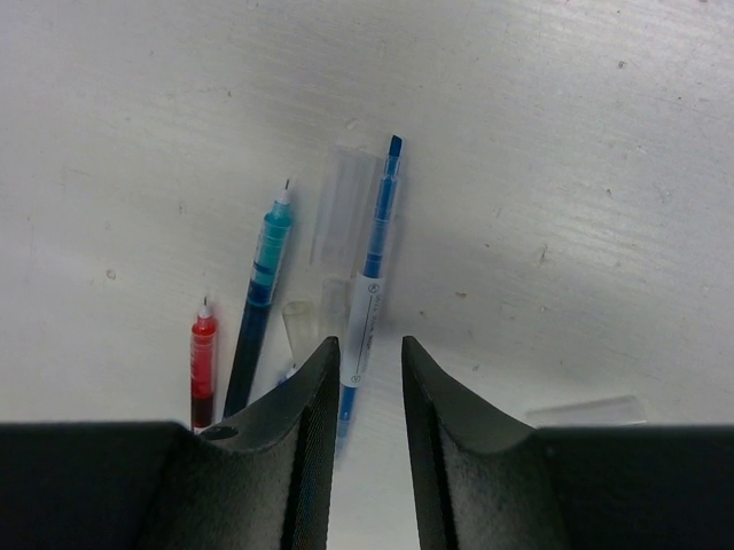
Along where the gripper points, the separation between its tips and the blue pen near 371,281 is 2 cm.
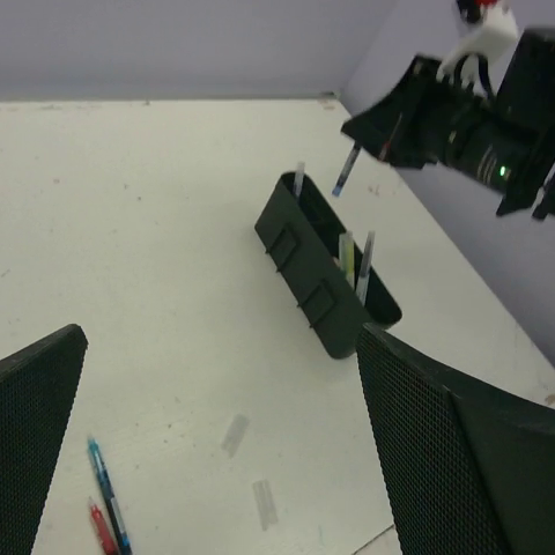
Along where the gripper points, the separation between its tips and the black organiser tray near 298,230 is 35 cm.
